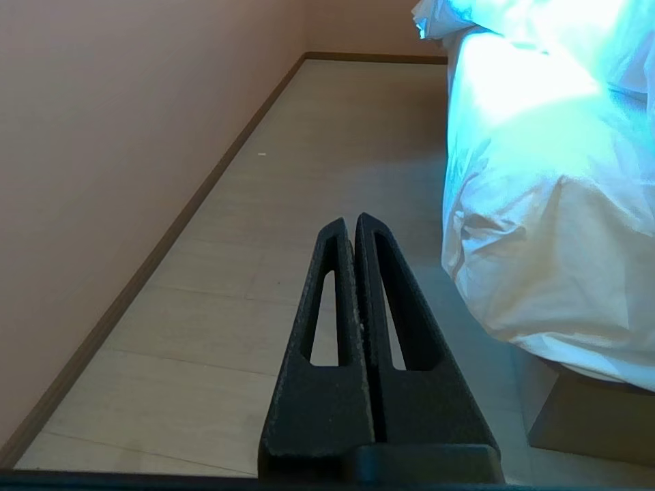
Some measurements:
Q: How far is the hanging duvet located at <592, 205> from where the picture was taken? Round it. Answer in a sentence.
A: The hanging duvet located at <592, 205> has a depth from the camera of 46 cm.
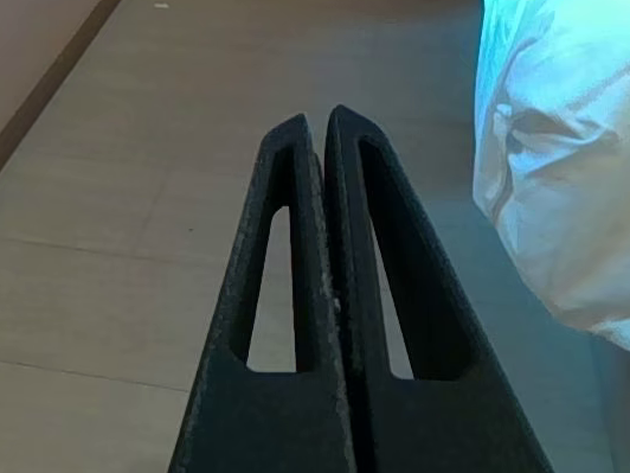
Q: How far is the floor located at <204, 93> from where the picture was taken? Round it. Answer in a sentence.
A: The floor located at <204, 93> has a depth from the camera of 138 cm.
